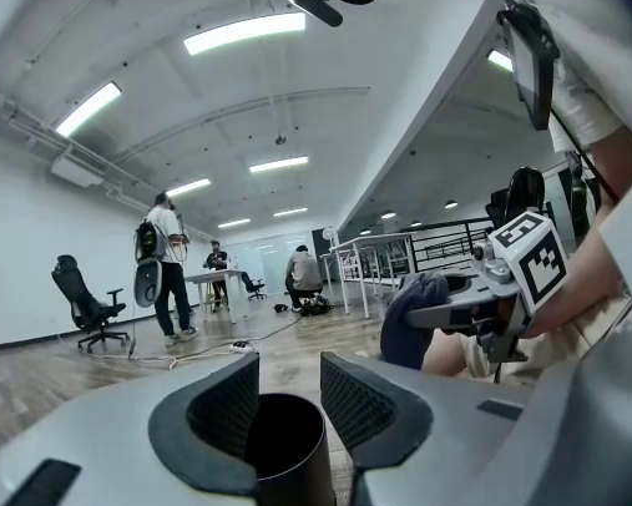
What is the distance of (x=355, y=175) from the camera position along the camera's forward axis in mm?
4914

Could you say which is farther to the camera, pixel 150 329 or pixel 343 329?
pixel 150 329

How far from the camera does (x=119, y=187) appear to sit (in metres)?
2.524

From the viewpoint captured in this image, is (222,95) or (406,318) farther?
(222,95)

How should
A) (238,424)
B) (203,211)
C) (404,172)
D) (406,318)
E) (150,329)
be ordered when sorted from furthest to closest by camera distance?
1. (203,211)
2. (404,172)
3. (150,329)
4. (406,318)
5. (238,424)

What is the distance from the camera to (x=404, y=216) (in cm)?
605.3

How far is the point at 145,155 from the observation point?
266.0 cm

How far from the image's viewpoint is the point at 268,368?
3.170 ft

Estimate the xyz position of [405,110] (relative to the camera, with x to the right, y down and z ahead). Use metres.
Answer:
(1.268, -1.928, 2.152)

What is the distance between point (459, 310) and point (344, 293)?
6.751ft

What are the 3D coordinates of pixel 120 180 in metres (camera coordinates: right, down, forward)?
(-4.026, -1.633, 2.567)

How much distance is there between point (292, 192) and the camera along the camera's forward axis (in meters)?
5.594

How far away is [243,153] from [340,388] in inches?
182.46

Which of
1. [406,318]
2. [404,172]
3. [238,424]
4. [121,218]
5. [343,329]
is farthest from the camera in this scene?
[404,172]

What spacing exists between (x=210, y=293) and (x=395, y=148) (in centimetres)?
448.2

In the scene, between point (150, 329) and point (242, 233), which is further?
point (242, 233)

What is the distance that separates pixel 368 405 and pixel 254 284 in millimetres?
5577

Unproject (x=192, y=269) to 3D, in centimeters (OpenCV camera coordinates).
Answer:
(-370.4, 48.9, 490.4)

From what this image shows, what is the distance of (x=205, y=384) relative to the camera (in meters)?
0.061

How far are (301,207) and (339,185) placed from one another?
1.399m

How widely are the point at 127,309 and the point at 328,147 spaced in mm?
5794

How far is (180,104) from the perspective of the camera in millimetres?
2033

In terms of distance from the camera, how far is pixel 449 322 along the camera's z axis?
17.3cm
